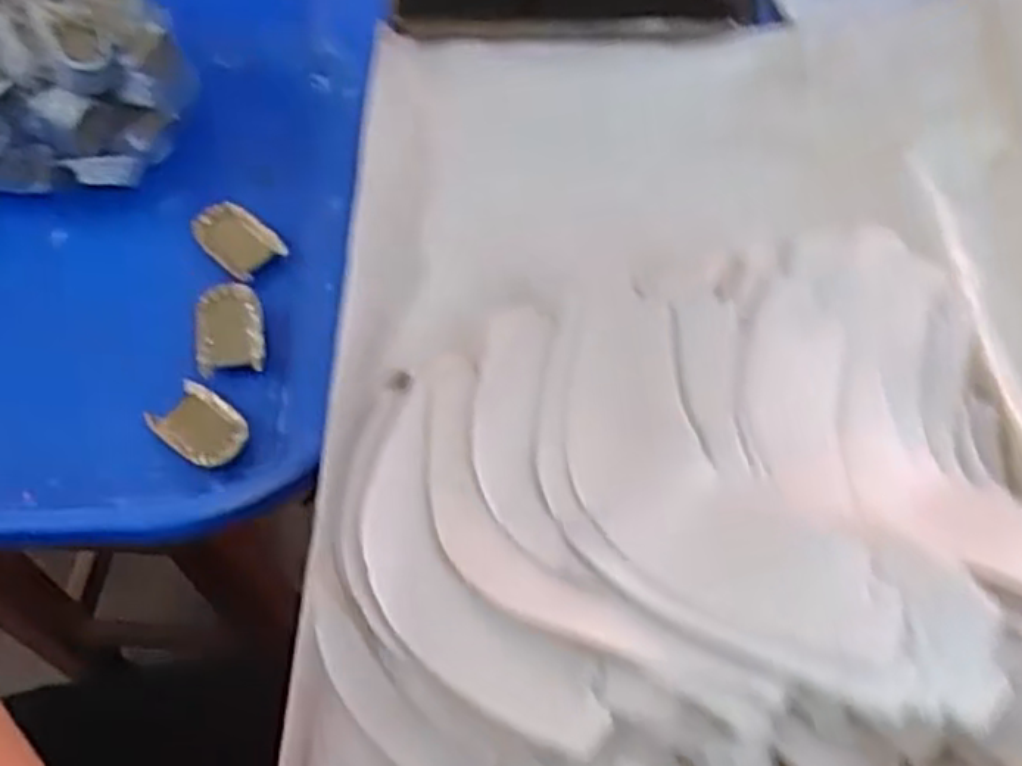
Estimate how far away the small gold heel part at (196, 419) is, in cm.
61.2
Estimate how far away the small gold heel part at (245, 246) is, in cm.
69.0
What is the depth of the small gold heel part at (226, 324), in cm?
65.4
